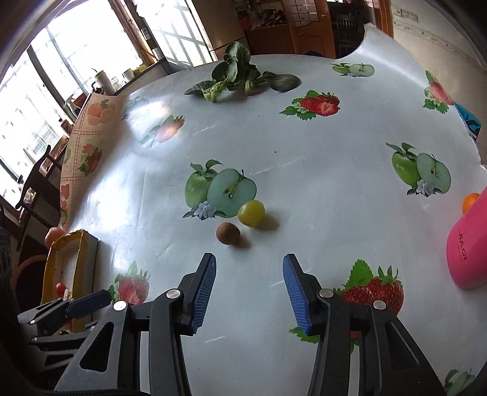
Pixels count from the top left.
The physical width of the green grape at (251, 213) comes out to 2.2 centimeters.
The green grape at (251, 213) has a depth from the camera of 17.2 centimeters.
